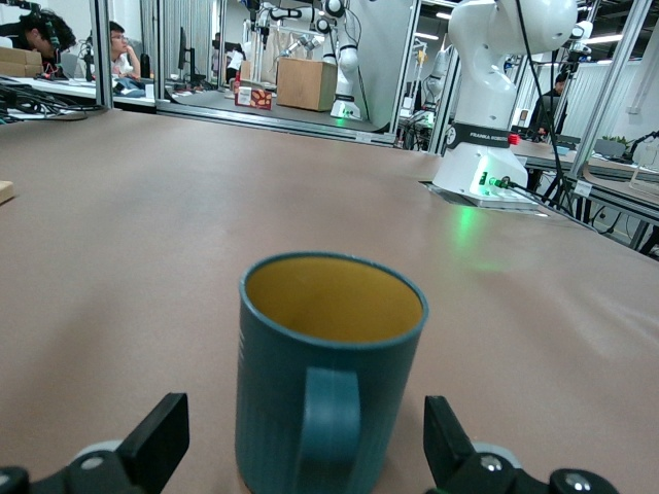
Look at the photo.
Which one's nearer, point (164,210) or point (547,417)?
Of point (164,210) and point (547,417), the shallower in depth is point (547,417).
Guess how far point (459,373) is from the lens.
Point (459,373) sits 0.284 m from the camera.
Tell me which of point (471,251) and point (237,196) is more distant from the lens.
Measured from the camera, the farther of point (471,251) and point (237,196) is point (237,196).
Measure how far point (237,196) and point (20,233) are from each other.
The estimated distance from point (20,233) to point (237,196) is 0.287 m.
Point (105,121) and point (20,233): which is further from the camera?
Comparing how far point (105,121) and point (20,233) are from the camera, the farther is point (105,121).
